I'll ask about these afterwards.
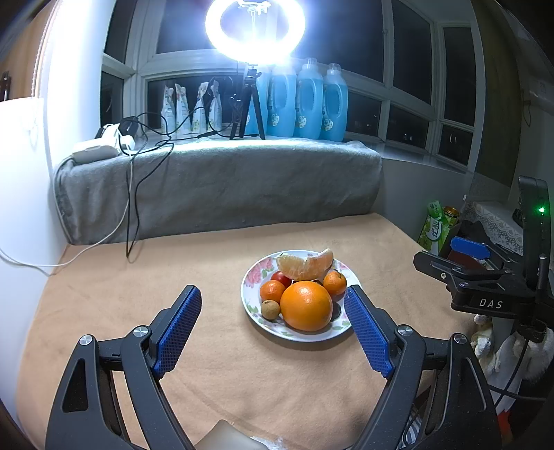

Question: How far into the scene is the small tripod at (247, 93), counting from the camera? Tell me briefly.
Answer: 46.9 cm, roughly.

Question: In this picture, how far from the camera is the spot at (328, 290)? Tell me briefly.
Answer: Approximately 29.4 cm.

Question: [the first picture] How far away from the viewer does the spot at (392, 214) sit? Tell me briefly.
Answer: 63.2 cm.

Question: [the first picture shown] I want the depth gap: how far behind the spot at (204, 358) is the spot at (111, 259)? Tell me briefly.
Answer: Roughly 13.2 cm.

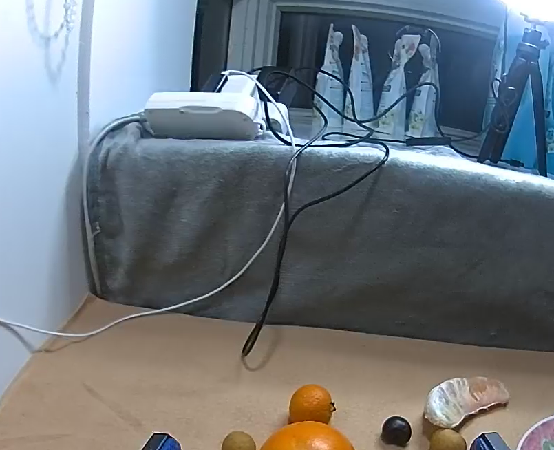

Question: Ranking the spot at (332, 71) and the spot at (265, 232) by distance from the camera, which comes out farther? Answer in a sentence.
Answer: The more distant is the spot at (332, 71).

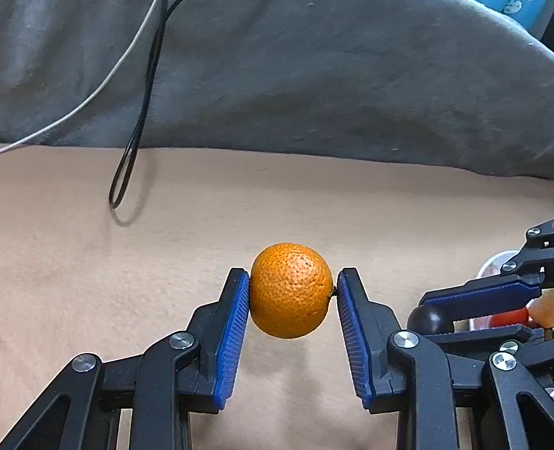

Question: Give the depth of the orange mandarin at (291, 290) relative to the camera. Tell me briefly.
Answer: Estimated at 11.3 cm.

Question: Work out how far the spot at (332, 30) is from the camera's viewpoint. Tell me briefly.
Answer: About 21.2 cm from the camera.

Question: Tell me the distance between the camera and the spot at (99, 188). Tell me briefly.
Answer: 22.3 cm.

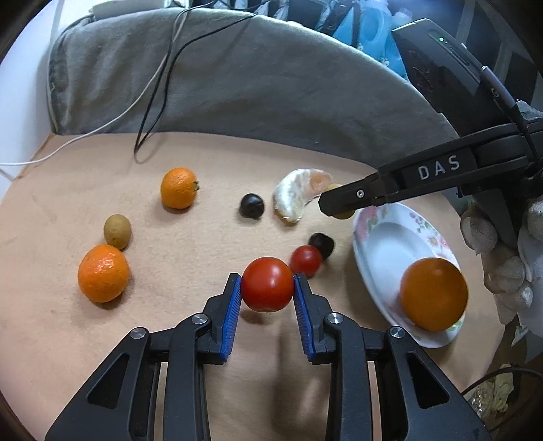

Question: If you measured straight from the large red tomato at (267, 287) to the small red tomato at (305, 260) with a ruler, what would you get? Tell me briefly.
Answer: Roughly 5.8 cm.

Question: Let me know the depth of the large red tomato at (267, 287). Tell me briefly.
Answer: 10.7 cm.

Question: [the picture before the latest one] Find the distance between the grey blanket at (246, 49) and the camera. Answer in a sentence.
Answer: The depth is 21.6 cm.

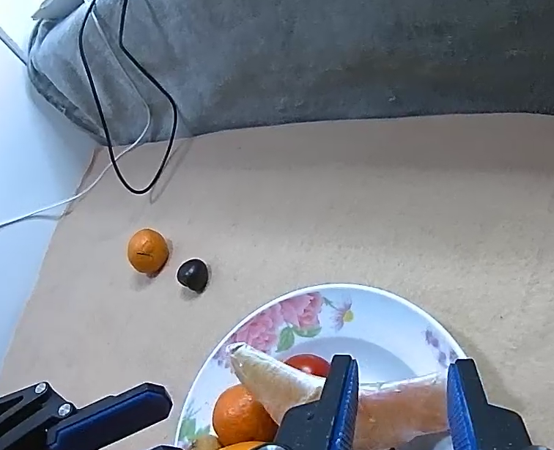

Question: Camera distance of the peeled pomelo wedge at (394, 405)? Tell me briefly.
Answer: Maybe 15.9 cm.

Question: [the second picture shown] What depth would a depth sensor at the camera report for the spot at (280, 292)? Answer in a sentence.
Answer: The depth is 44.3 cm.

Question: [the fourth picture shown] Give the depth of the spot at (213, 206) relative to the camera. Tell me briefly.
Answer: Roughly 19.0 cm.

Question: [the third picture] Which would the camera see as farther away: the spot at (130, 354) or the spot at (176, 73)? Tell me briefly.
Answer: Looks like the spot at (176, 73).

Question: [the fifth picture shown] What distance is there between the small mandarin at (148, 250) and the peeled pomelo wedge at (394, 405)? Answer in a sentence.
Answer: My estimate is 26.9 cm.

